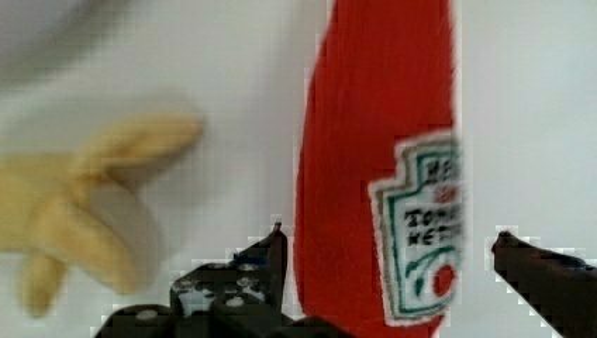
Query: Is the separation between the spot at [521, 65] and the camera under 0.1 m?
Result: no
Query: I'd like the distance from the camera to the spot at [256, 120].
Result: 0.223 m
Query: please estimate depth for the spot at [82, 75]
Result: 0.223 m
